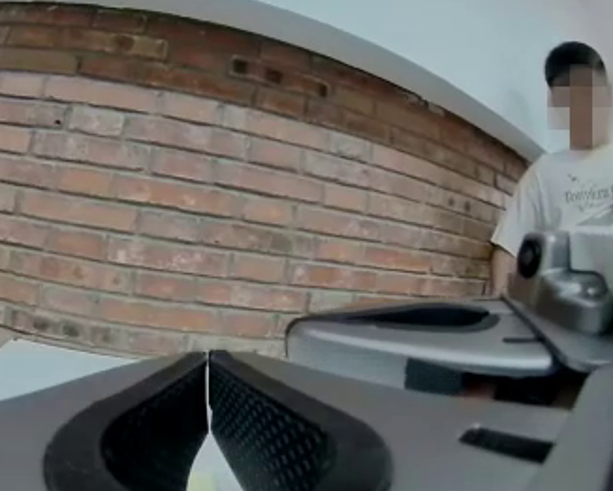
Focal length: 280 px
sensor-to-surface at (407, 377) distance (centimetres) ... 10.2
distance from the surface at (170, 130) to the surface at (115, 253) (centimetres) ... 25.6
est. distance the surface at (151, 134) to the surface at (55, 211) (centimetres) ... 23.5
camera proximity the surface at (416, 380) vs the surface at (348, 179) ... surface at (416, 380)
the surface at (407, 377) → the surface at (348, 179) length (centimetres) ... 57.9
depth at the surface at (170, 130) (centimetres) ... 45.9
estimated depth of the surface at (115, 253) (centimetres) ... 43.4
